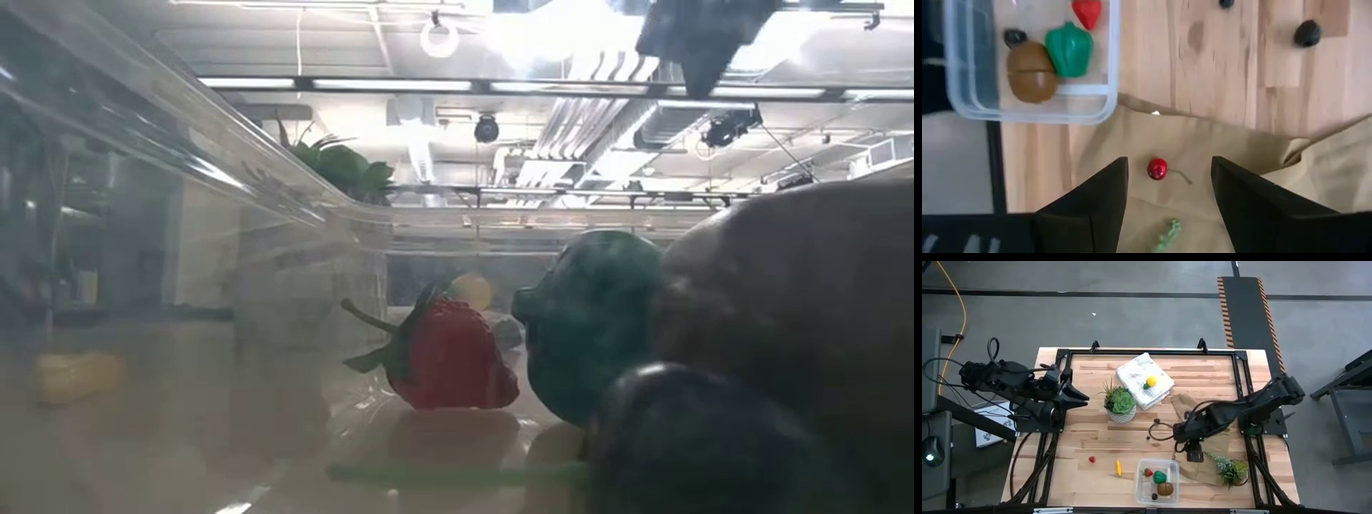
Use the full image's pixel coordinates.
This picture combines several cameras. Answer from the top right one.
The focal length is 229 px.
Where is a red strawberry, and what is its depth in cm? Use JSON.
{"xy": [1087, 12], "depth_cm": 24.1}
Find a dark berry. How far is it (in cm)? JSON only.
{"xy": [1014, 36], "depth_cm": 26.3}
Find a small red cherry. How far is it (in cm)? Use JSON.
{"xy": [1157, 168], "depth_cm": 25.5}
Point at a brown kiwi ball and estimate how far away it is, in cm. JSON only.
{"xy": [1031, 76], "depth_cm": 23.9}
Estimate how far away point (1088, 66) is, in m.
0.26
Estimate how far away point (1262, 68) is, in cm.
24.8
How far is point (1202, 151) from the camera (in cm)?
26.1
